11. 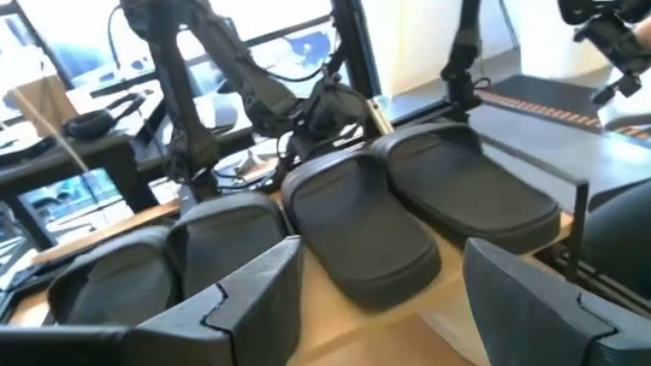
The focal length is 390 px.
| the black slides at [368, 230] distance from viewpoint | 0.302 m |
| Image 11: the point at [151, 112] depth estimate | 1.131 m |
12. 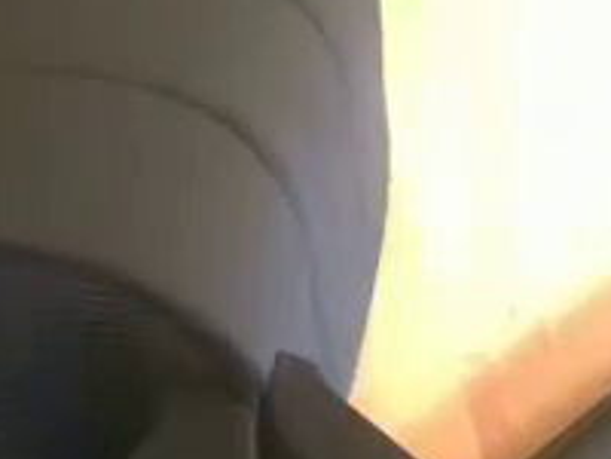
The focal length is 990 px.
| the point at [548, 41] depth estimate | 0.378 m |
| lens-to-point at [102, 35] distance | 0.124 m |
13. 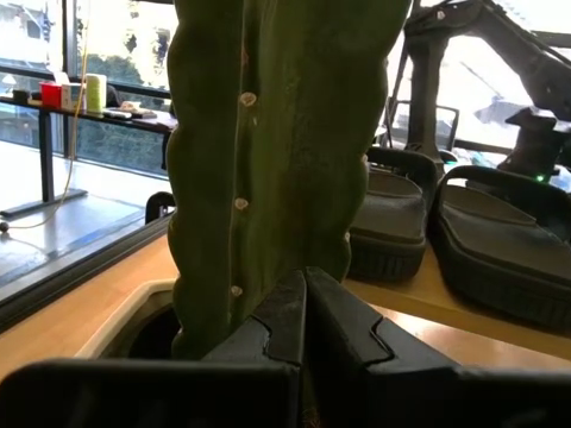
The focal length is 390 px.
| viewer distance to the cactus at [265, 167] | 0.105 m |
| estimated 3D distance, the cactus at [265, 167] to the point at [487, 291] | 0.166 m |
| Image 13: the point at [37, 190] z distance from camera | 3.041 m |
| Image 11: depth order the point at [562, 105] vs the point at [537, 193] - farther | the point at [562, 105] |
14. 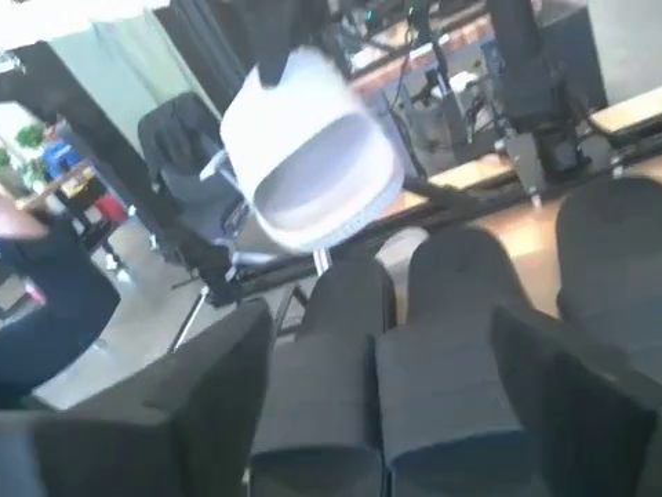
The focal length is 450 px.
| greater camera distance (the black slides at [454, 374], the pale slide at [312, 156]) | the pale slide |
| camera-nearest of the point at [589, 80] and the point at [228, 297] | the point at [228, 297] |
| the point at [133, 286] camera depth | 3.669 m |
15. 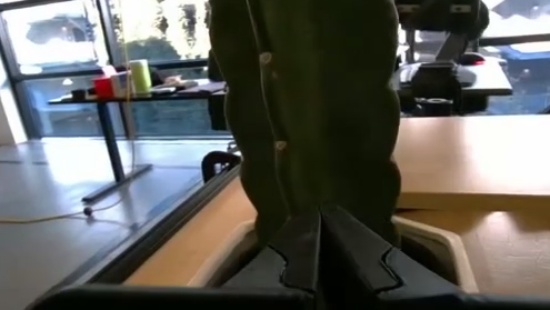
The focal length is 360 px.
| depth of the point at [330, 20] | 0.108 m |
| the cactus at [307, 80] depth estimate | 0.115 m |
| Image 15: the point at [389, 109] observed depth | 0.118 m |
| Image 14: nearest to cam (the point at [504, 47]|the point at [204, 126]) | the point at [504, 47] |
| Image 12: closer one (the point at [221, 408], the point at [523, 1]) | the point at [221, 408] |
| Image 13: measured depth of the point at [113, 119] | 2.099 m |
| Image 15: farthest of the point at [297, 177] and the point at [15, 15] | the point at [15, 15] |
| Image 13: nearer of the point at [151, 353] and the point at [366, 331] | the point at [366, 331] |
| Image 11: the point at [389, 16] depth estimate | 3.260 m |
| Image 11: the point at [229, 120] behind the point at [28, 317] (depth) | 0.428 m |
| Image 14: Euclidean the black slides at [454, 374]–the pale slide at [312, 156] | 0.170 m |
